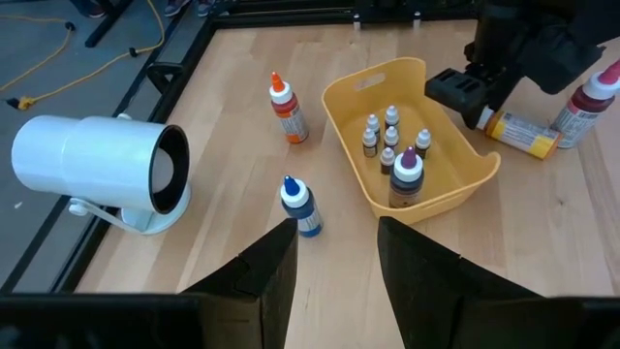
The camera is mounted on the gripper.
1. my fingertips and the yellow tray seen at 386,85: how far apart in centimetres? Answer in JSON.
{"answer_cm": 35.8}
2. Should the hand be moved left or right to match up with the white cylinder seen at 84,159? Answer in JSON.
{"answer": "left"}
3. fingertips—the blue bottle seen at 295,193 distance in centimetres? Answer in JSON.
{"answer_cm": 20.8}
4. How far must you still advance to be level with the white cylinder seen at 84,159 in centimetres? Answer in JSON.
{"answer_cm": 21.3}
